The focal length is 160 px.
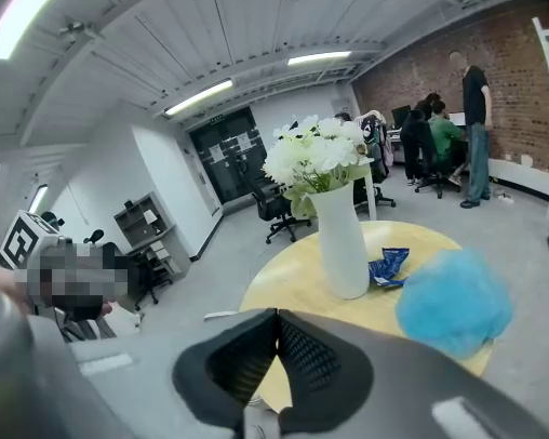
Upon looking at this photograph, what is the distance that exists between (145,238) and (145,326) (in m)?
1.430

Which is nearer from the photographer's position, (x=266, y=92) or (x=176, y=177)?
(x=176, y=177)

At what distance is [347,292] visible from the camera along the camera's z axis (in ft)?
0.977

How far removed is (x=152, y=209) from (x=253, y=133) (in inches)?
136.53

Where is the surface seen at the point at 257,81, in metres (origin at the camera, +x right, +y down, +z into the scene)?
(-0.379, -3.079, 3.057)

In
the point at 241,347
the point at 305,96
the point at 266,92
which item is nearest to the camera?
the point at 241,347

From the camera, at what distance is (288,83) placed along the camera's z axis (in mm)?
3632

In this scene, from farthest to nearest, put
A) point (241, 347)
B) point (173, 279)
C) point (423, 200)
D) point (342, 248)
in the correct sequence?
point (173, 279), point (423, 200), point (342, 248), point (241, 347)

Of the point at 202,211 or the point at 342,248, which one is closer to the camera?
the point at 342,248

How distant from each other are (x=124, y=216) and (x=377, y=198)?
3.838 meters

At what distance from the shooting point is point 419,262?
303 millimetres

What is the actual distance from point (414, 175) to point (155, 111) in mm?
4648

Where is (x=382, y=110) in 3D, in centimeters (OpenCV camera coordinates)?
(268.8, -278.7, 327.8)

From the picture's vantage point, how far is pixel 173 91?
222.5 cm

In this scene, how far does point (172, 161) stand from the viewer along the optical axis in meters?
2.826

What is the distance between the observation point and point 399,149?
10.380 ft

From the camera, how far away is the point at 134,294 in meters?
1.939

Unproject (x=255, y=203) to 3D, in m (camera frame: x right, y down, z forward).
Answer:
(-0.552, -0.462, 4.747)

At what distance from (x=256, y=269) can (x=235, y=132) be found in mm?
4135

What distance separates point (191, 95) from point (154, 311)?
316.8 cm

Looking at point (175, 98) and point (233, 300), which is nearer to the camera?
point (233, 300)

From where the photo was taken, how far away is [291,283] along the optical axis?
42.2 cm

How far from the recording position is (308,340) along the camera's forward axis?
0.240 ft
